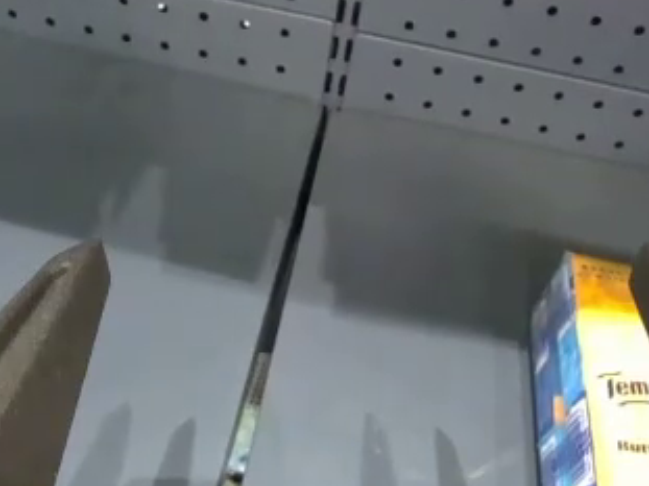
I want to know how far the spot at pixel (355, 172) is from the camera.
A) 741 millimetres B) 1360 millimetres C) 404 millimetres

C

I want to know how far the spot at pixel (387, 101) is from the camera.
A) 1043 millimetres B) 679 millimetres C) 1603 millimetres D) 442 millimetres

D

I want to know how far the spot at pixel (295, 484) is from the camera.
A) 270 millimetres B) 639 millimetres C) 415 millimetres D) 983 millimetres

A

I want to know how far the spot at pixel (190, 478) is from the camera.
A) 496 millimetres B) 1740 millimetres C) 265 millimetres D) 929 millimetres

C

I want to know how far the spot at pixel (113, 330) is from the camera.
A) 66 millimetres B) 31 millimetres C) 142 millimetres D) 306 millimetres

D

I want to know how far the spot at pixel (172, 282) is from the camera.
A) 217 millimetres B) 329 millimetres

B

